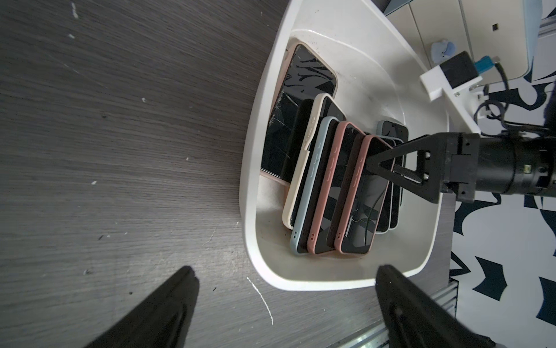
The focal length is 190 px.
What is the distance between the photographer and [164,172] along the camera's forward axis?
177mm

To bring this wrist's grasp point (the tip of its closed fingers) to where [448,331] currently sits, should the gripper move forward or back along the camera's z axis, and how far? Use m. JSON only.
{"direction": "back", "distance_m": 0.037}

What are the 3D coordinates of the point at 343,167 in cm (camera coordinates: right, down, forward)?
(7.2, -0.1, 22.8)

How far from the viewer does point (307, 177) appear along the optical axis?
0.692 feet

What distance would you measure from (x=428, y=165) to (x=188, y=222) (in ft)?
0.838

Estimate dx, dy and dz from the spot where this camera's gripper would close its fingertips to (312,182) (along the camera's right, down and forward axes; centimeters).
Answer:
(3.2, -3.6, 11.2)

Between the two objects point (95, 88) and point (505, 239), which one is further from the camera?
point (505, 239)

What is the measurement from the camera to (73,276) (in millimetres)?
148

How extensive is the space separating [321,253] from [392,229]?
0.615 feet

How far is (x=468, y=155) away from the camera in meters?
0.187

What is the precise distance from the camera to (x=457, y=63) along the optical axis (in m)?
0.215

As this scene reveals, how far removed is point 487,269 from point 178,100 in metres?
0.889

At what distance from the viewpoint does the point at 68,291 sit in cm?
14.7

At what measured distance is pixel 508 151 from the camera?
0.189 metres

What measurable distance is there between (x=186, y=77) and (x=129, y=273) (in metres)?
0.171

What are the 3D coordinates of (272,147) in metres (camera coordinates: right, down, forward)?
(-0.011, -0.021, 0.212)

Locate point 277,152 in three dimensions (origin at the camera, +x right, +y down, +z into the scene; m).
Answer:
(-0.006, -0.016, 0.215)

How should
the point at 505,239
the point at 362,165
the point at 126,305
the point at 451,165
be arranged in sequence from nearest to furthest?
the point at 126,305 → the point at 451,165 → the point at 362,165 → the point at 505,239

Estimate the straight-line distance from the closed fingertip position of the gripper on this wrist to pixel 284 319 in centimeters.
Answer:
21.3

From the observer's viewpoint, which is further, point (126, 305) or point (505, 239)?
point (505, 239)

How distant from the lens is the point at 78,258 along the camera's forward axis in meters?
0.149

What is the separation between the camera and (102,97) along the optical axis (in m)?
0.153

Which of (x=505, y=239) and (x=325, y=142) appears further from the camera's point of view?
(x=505, y=239)

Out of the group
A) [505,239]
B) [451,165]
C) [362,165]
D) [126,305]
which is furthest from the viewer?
[505,239]

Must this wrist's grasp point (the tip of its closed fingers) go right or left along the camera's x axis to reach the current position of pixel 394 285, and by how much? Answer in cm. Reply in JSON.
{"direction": "right", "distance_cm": 4.8}

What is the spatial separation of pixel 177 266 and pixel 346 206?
0.623ft

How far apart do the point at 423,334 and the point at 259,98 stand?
0.147m
